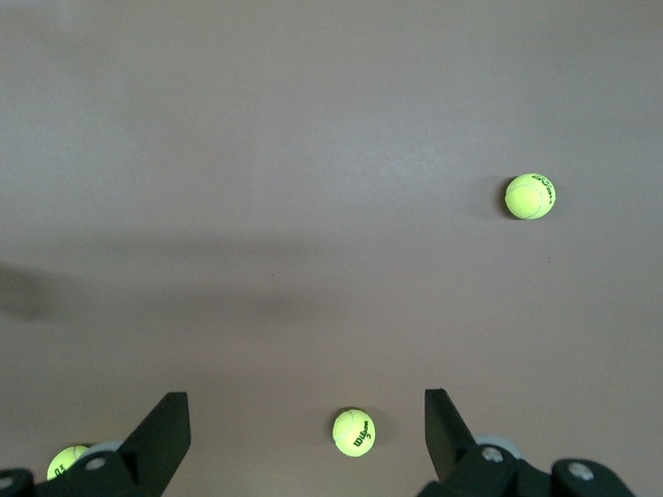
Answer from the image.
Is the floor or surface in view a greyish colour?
Yes, the surface is a greyish colour.
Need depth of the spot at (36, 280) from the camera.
~0.633 metres
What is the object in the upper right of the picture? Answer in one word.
Ball
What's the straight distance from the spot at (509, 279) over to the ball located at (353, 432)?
~0.338 metres
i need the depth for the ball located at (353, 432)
~0.608 metres
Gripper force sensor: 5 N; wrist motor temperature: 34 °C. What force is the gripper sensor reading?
The gripper force sensor reads 5 N.
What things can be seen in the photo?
Three yellow-green tennis balls and two black gripper fingers are in view over a plain grey surface.
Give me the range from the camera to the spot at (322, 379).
~0.656 metres
